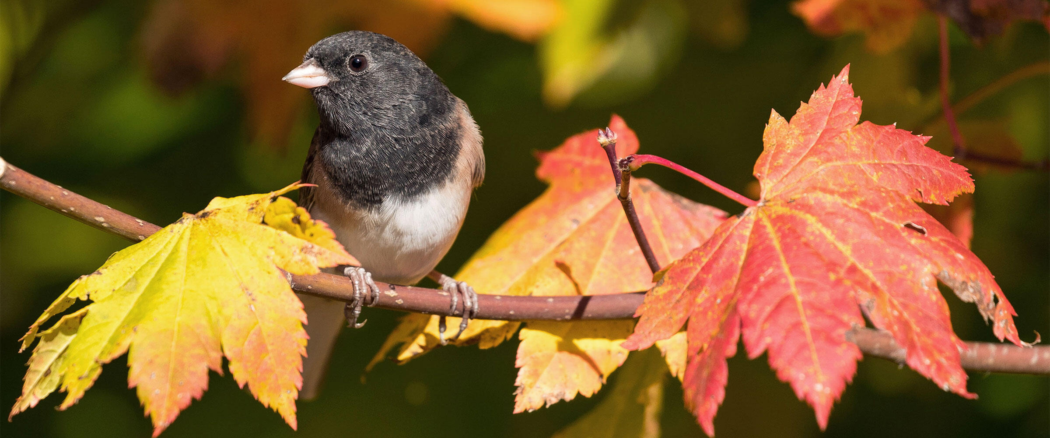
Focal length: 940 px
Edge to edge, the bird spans 2 in.
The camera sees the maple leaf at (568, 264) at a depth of 11 in.
